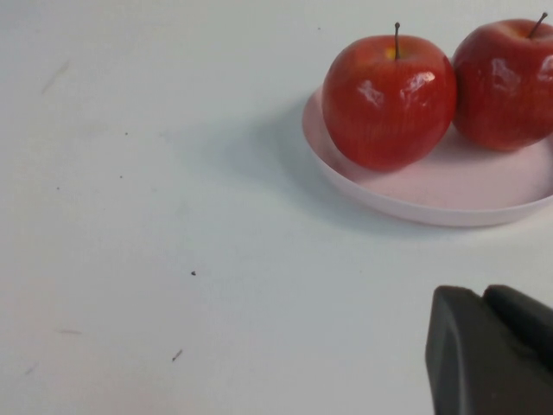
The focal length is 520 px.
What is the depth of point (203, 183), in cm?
34.8
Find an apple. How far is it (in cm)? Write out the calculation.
Pixel: (390, 86)
Edge pixels: (328, 130), (452, 68)
Span in the image = sqrt((452 - 328)^2 + (130 - 68)^2) = 139 px
Physical span ≈ 8.0 cm
Depth = focal length * physical span / span in the image = 520 * 8.0 / 139 = 29.9 cm
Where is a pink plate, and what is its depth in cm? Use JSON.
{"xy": [465, 185], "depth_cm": 32.8}
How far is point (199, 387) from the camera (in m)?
0.237
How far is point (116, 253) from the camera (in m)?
0.304
